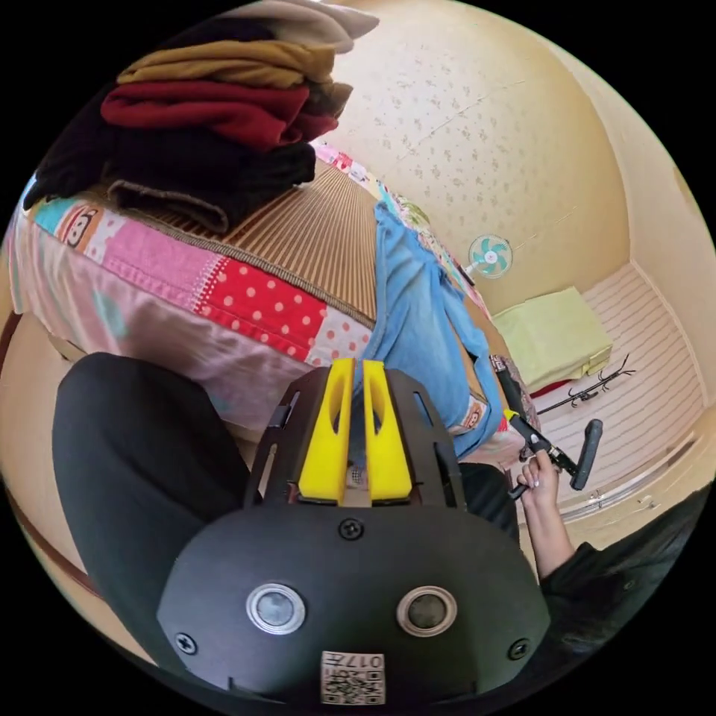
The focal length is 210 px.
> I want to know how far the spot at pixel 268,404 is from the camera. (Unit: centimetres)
The depth is 35 centimetres.
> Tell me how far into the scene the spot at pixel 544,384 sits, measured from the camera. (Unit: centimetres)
204 centimetres or so.
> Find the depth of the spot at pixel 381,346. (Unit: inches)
Close to 12 inches.
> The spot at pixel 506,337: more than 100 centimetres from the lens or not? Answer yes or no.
Yes
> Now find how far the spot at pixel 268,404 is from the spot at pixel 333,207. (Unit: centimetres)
They're about 49 centimetres apart.
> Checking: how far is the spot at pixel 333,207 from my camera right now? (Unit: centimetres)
Maybe 45 centimetres.
